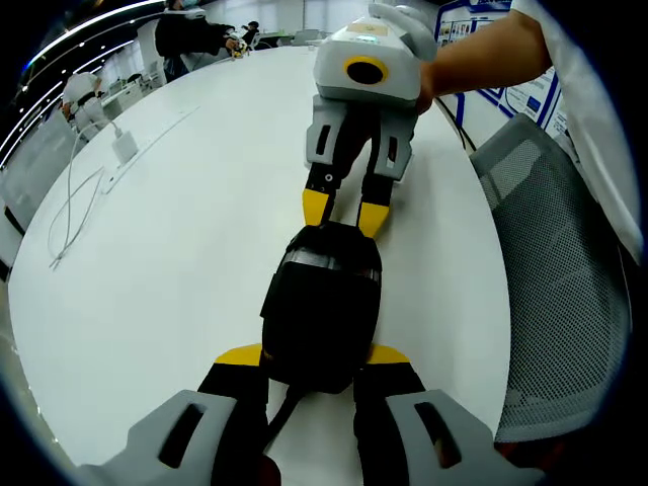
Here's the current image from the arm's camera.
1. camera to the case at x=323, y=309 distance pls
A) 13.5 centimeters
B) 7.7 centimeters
B
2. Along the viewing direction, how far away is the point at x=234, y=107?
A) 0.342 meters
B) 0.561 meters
A
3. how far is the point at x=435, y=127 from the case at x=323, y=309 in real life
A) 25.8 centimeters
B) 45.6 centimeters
B
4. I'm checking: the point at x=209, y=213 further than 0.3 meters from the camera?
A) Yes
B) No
B
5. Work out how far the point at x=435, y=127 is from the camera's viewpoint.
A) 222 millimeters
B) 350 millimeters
B
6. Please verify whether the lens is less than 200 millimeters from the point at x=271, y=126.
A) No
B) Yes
A
